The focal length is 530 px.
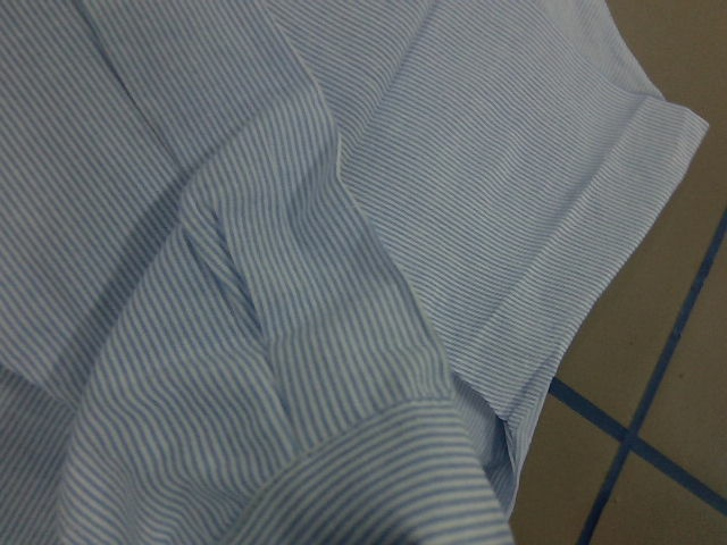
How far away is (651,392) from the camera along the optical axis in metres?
0.339

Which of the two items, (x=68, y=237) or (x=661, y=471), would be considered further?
(x=661, y=471)

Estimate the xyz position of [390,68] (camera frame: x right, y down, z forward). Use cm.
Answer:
(1.2, -9.8, 25.1)

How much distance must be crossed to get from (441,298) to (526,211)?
0.072 metres

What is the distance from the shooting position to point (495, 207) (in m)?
0.279

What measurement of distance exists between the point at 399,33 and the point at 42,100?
6.12 inches

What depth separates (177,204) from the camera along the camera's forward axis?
8.22 inches

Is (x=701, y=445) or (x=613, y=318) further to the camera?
(x=701, y=445)

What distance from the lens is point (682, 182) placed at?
35.0 centimetres

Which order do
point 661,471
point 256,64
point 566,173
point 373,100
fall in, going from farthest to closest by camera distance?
1. point 661,471
2. point 566,173
3. point 373,100
4. point 256,64

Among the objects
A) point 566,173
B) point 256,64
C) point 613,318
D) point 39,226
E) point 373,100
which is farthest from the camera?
point 613,318

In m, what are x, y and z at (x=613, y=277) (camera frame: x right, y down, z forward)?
(0.153, 0.001, 0.324)

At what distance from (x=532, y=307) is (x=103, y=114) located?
0.218 m

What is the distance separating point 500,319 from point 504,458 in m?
0.073

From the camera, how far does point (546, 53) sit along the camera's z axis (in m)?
0.294

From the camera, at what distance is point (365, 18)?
0.798ft

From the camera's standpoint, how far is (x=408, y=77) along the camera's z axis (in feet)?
0.839

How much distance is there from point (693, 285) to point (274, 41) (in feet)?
1.015

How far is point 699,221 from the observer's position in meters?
0.357

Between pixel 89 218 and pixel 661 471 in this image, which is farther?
pixel 661 471

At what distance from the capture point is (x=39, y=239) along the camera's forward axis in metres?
0.191

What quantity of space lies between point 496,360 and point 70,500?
194 millimetres

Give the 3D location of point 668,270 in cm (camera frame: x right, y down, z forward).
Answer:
(19.8, -0.3, 34.4)
